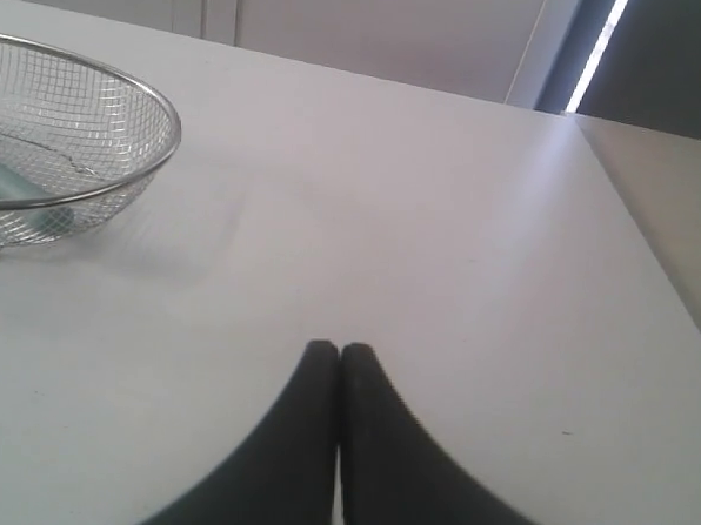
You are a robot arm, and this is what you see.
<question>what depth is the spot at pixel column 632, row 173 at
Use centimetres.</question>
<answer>Approx. 61.9 cm.</answer>
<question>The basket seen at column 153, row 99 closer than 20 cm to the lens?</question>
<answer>Nope.</answer>
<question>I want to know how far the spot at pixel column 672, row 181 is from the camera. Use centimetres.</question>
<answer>Approx. 62.2 cm.</answer>
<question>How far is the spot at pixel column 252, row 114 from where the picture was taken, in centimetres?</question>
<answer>Approx. 54.4 cm.</answer>
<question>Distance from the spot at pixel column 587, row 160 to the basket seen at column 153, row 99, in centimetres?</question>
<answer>Approx. 42.8 cm.</answer>
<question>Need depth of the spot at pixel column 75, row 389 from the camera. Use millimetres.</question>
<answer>Approx. 279 mm.</answer>
